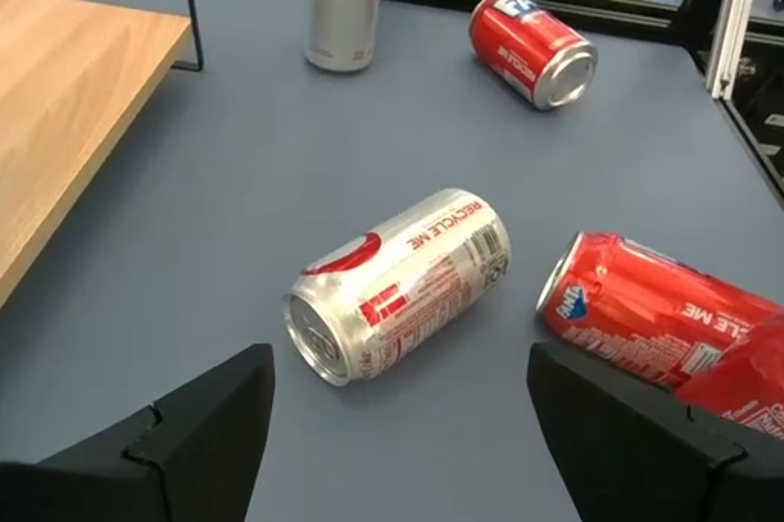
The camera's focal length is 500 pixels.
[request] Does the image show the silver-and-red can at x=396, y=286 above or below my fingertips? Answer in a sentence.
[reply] In the image, the silver-and-red can at x=396, y=286 is above the fingertips.
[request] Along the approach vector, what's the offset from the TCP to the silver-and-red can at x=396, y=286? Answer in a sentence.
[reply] Counting only the direction the gripper points, the silver-and-red can at x=396, y=286 is ahead of the jaw tips by 12.0cm.
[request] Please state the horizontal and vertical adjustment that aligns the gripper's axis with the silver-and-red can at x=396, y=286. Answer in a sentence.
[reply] To line the gripper up with the silver-and-red can at x=396, y=286 in its own frame, it should move 0.8cm right and 2.7cm down.
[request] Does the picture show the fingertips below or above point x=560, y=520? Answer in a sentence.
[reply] In the picture, the fingertips are above point x=560, y=520.
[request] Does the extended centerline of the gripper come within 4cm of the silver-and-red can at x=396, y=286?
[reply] Yes.
